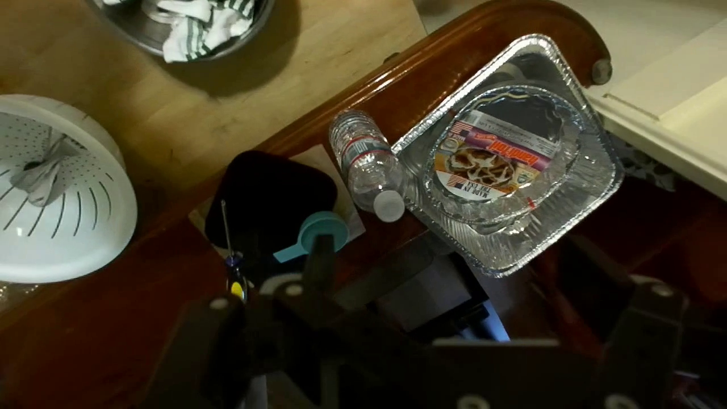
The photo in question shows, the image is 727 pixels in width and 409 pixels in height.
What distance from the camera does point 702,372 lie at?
0.114m

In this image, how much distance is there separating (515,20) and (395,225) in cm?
33.0

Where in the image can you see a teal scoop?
(324, 227)

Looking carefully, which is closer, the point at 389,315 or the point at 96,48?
the point at 96,48

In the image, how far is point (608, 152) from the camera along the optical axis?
60.4 centimetres

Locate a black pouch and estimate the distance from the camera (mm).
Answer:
(272,199), 574 mm

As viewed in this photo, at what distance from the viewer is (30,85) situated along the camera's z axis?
56.6cm

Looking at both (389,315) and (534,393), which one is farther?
(389,315)

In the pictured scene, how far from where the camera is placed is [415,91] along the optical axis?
0.542 metres

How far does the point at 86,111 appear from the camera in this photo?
60.1 centimetres

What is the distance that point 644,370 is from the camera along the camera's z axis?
78 mm

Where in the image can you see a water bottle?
(363, 159)

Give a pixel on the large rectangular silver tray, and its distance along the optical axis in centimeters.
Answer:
(573, 212), 65.5 centimeters

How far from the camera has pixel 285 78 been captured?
2.125 ft

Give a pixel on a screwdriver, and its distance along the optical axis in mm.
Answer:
(233, 267), 605 mm

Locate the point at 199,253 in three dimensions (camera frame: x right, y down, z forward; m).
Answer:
(-0.243, 0.069, 0.608)

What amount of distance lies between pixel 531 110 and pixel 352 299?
3.890 feet

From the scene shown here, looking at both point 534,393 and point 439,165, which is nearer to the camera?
point 534,393

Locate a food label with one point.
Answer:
(500, 162)

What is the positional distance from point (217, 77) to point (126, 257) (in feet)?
0.953

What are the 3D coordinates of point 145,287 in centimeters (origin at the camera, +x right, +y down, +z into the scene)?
(-32.7, 12.2, 61.9)

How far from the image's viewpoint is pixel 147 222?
0.579 metres

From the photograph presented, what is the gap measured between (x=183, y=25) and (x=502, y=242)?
563 mm
